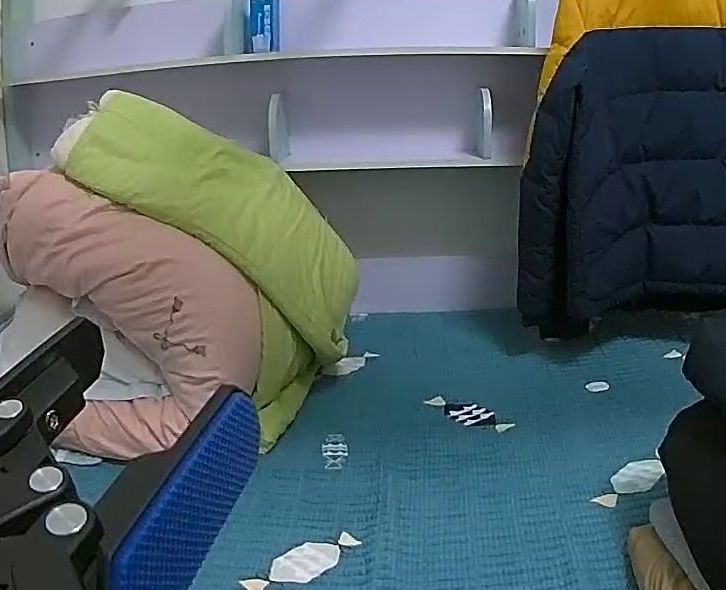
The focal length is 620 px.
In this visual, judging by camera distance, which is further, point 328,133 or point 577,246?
point 328,133

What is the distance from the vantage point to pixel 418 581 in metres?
0.670

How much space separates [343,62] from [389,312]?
0.586 meters

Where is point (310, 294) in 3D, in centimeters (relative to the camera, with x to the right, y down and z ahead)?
(-8.9, 0.0, 104.4)

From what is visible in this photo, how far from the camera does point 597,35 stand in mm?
932

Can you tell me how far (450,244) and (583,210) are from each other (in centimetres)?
44.9

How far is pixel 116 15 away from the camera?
1287 millimetres

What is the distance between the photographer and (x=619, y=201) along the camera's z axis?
1014mm

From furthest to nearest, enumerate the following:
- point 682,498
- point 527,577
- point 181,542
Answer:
point 527,577 → point 682,498 → point 181,542

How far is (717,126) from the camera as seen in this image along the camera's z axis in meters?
0.951

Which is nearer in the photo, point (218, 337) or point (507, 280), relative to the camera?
point (218, 337)

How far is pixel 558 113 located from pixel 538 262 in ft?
0.900

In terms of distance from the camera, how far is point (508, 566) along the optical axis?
67.6cm

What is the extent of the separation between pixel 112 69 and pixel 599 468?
4.175 feet

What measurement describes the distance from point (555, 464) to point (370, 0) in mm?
1010

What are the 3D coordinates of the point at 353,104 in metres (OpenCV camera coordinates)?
(-0.029, -0.407, 1.298)

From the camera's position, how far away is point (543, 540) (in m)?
0.708

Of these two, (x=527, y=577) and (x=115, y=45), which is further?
(x=115, y=45)

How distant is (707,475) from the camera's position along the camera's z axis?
1.621ft

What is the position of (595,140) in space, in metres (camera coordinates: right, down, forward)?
(0.386, -0.258, 0.963)

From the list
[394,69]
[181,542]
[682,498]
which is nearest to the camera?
[181,542]

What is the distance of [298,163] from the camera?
1.285 meters

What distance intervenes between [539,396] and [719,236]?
449mm
